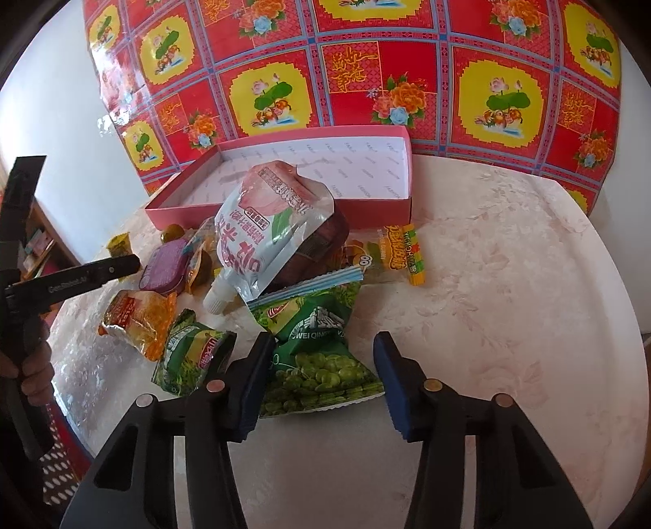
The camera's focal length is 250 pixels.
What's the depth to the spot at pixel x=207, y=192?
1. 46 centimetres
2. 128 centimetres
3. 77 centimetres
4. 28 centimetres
4.
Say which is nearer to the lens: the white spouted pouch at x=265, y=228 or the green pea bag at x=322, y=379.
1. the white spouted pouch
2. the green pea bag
2.
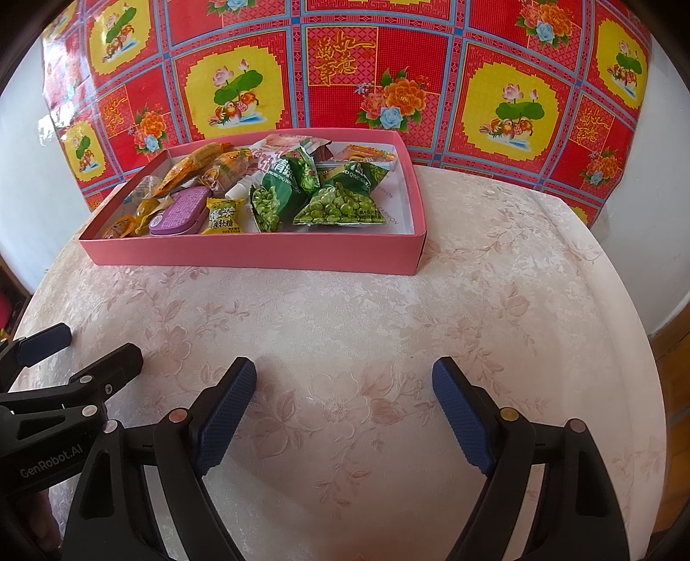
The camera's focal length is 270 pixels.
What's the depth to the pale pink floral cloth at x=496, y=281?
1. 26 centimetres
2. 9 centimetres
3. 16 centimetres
3.
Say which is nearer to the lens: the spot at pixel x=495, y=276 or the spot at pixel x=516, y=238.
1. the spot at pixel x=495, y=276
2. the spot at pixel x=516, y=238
1.
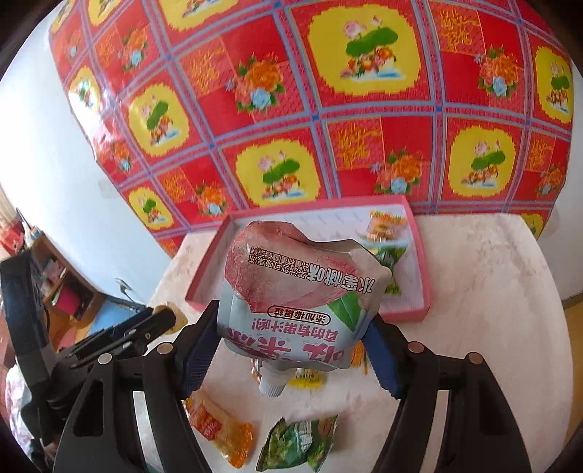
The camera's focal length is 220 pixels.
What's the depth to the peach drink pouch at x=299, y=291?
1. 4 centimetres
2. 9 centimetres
2.
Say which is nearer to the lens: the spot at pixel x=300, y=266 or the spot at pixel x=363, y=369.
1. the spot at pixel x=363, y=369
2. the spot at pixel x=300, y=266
2.
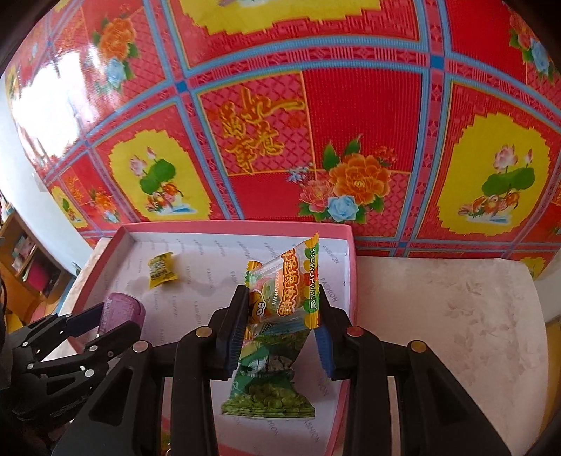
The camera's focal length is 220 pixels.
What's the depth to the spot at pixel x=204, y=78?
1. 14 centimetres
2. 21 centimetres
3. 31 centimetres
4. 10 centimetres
4.
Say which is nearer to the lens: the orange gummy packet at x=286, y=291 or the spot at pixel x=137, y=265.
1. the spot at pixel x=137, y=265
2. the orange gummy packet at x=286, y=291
2.
